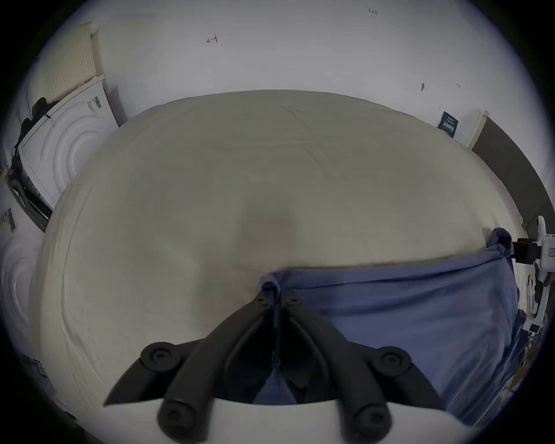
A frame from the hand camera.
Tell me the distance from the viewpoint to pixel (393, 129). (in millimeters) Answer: About 327 millimeters
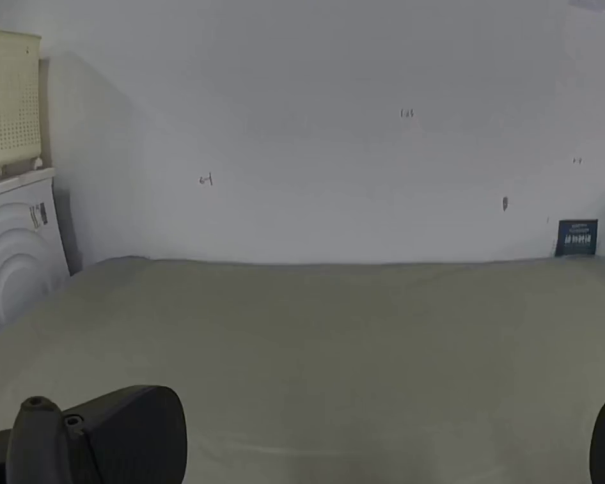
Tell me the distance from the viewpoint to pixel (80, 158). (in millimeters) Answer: About 1227 millimeters
